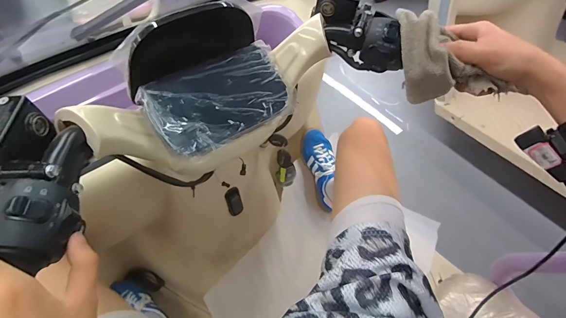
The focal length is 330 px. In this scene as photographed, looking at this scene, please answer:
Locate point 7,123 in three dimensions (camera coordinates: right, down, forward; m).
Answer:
(-0.224, -0.029, 0.266)

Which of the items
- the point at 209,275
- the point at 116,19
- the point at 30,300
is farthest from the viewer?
the point at 116,19

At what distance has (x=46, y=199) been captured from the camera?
0.248m

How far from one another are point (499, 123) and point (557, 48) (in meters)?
0.593

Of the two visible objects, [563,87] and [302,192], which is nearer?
[563,87]

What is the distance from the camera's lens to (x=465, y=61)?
0.382 meters

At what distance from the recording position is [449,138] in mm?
1538

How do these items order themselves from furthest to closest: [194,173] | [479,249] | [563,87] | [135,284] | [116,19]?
[479,249], [116,19], [135,284], [194,173], [563,87]

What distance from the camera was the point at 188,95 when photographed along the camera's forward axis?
39.4cm

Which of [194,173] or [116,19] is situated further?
[116,19]

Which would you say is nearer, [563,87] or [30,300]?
[30,300]

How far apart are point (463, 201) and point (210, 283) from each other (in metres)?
1.206

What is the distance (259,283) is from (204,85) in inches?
21.96

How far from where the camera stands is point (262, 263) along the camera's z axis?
31.50 inches

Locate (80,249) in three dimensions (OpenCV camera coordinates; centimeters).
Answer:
(-16.0, 7.1, 25.8)

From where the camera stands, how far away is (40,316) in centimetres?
20.6

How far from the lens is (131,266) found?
94.3 centimetres

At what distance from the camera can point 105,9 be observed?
1.261 metres

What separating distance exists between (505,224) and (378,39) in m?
1.332

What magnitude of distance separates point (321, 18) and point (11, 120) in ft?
1.142

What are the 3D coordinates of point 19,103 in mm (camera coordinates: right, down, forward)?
(-226, -47, 281)

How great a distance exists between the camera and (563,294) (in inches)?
48.34

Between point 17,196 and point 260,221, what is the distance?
0.545m
